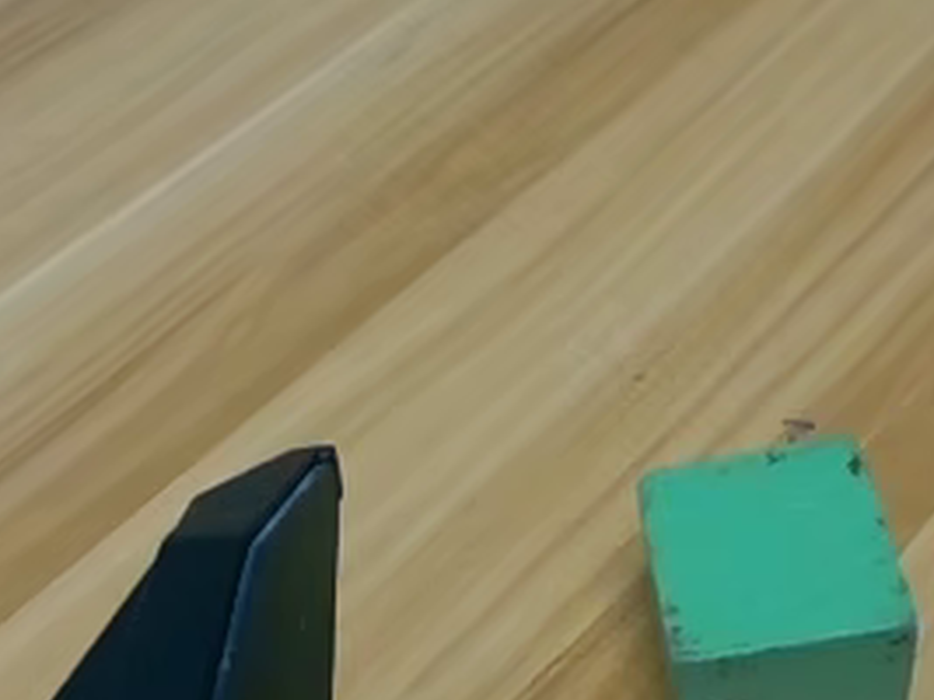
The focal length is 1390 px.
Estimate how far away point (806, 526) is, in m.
0.236
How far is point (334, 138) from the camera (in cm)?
37.2
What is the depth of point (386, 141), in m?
0.370
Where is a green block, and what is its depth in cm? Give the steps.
Position in the image: (788, 617)
Endpoints: (663, 623), (904, 581)
Size in the image = √((904 − 663)² + (623 − 581)²) = 245 px
Actual size ≈ 4.0 cm
Distance = focal length × actual size ÷ size in the image = 1390 × 4.0 ÷ 245 = 22.7 cm
